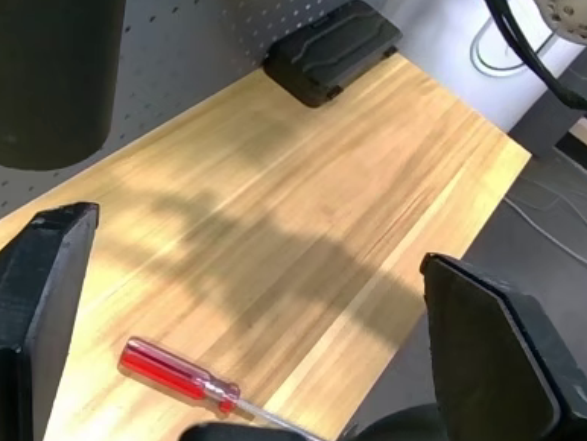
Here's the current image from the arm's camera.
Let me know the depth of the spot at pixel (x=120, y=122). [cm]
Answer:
Around 47.1 centimetres
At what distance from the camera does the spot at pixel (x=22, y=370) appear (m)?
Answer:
Around 0.077 metres
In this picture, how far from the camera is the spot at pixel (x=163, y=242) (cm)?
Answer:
Around 48.7 centimetres
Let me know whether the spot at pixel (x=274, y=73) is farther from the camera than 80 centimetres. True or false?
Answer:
False
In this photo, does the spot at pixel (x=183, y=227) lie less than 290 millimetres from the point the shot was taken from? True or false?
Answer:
False
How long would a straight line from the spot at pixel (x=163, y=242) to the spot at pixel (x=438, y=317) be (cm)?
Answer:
Around 38.9 centimetres
